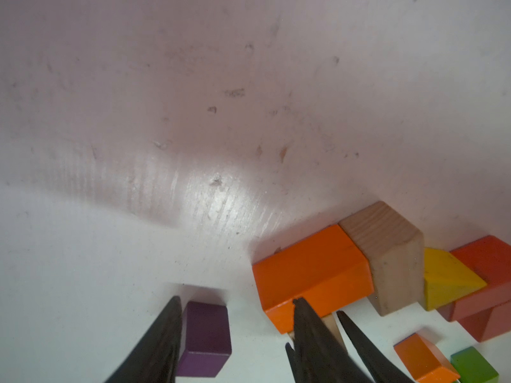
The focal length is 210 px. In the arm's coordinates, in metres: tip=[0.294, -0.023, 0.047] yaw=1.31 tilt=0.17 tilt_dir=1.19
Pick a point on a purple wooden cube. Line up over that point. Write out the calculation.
Purple wooden cube: pixel (205, 351)
Spot straight below the gripper: (224, 248)
Gap right in the picture ≈ -0.016 m
Gap up in the picture ≈ -0.049 m
Picture right, in the arm's axes = (cos(yaw), sin(yaw)) = (cos(1.31), sin(1.31)) = (0.258, 0.966)
Picture up, in the arm's axes = (-sin(yaw), cos(yaw)) = (-0.966, 0.258)
Move = gap right × picture right + gap up × picture up = -0.016 × (0.258, 0.966) + (-0.049) × (-0.966, 0.258) = (0.043, -0.028) m
Target = tip + move = (0.294, -0.023) + (0.043, -0.028) = (0.337, -0.051) m
Length of the move = √(0.043² + (-0.028)²) = 0.051 m
Lined up before the move (within 0.02 m)? 0.051 ≥ 0.02, so no
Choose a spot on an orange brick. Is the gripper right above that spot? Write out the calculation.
Orange brick: pixel (320, 270)
Spot straight below the gripper: (224, 248)
Gap right in the picture ≈ 0.049 m
Gap up in the picture ≈ -0.001 m
Picture right, in the arm's axes = (cos(yaw), sin(yaw)) = (cos(1.31), sin(1.31)) = (0.258, 0.966)
Picture up, in the arm's axes = (-sin(yaw), cos(yaw)) = (-0.966, 0.258)
Move = gap right × picture right + gap up × picture up = 0.049 × (0.258, 0.966) + (-0.001) × (-0.966, 0.258) = (0.014, 0.047) m
Target = tip + move = (0.294, -0.023) + (0.014, 0.047) = (0.308, 0.024) m
Length of the move = √(0.014² + 0.047²) = 0.049 m
Lined up (within 0.02 m)? 0.049 ≥ 0.02, so no
